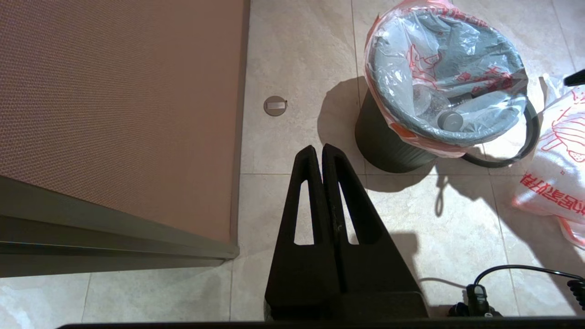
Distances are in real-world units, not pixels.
The Euclidean distance from the spot at column 312, row 81 to the spot at column 216, row 109 measures 389 mm.
The spot at column 312, row 81 has a depth from the camera of 828 mm.
Relative to the camera, the spot at column 315, row 120 sits at a depth of 780 mm.
